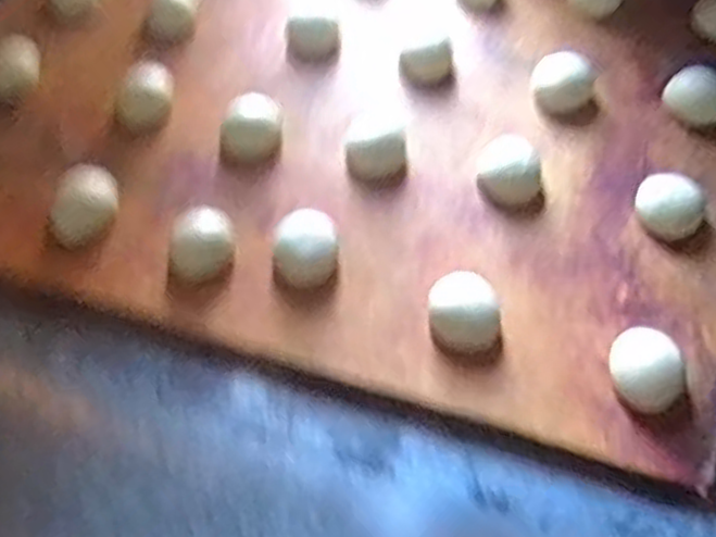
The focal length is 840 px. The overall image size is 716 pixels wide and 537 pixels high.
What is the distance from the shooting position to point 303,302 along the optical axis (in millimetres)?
552

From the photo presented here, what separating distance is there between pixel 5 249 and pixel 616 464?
42.3cm

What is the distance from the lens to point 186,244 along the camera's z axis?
555 mm

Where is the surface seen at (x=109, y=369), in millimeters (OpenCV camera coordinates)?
(-160, 64, 539)

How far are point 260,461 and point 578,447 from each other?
0.190 m

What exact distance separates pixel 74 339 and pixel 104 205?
0.097 metres

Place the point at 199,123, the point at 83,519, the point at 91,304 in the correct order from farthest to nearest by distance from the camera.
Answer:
the point at 199,123 > the point at 91,304 > the point at 83,519

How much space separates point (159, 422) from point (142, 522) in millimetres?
60

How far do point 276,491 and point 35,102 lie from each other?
35.4 centimetres

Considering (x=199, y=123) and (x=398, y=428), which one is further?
(x=199, y=123)

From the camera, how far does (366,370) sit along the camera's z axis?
52.9cm

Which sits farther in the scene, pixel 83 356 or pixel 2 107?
pixel 2 107

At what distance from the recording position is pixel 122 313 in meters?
0.548

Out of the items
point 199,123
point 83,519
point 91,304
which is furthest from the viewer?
point 199,123

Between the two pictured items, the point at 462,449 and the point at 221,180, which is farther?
the point at 221,180

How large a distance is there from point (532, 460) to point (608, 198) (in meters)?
0.200

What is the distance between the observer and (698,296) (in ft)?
1.806

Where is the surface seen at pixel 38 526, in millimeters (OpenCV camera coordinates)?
(-188, 151, 496)

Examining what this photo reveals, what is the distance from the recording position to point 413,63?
652mm

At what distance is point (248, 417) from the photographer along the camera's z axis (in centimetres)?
52.2

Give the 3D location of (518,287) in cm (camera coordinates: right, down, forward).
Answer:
(10.6, 1.2, 55.6)

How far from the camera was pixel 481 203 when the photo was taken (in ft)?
1.933

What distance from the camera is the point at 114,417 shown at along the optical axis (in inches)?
20.72
